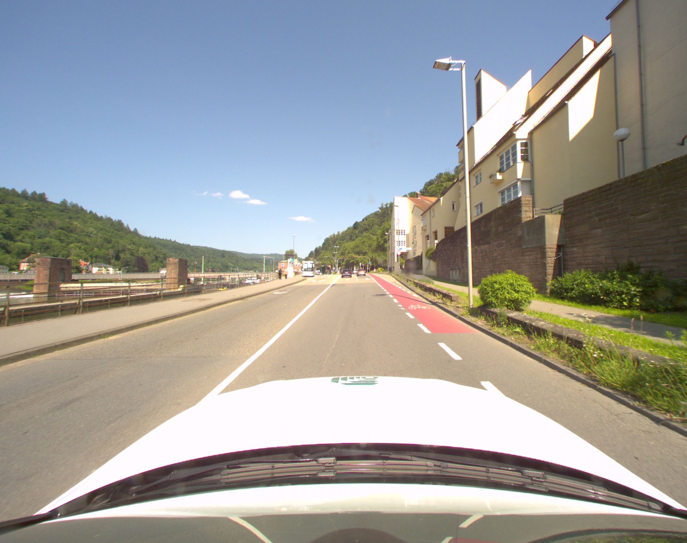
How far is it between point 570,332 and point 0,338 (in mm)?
11162

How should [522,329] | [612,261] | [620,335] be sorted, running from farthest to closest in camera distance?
[612,261] → [522,329] → [620,335]

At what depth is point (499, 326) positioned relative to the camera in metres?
6.60

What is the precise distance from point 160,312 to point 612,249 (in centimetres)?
1531

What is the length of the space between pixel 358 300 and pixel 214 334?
741 cm

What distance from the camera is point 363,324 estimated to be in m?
7.82

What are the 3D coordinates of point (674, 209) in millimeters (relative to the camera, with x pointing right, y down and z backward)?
(8554, -1579, -7253)

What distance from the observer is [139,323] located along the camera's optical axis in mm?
8553

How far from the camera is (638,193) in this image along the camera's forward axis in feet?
26.9

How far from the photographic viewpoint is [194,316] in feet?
34.6

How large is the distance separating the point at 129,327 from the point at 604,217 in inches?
586

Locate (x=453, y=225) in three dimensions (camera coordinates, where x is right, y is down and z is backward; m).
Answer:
(13.39, -5.44, -34.65)

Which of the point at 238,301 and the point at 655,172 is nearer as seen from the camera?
the point at 655,172

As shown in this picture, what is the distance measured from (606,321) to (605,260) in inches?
186

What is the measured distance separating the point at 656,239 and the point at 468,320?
5653 mm

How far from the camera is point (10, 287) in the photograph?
772 centimetres

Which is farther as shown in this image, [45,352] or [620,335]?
[45,352]

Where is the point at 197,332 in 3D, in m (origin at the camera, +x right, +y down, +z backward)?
(-3.73, 1.54, -7.55)

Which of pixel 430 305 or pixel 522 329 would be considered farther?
pixel 430 305

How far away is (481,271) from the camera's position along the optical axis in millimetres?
17264

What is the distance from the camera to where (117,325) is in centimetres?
824

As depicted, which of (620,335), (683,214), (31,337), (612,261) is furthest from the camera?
(612,261)

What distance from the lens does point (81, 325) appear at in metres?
7.96
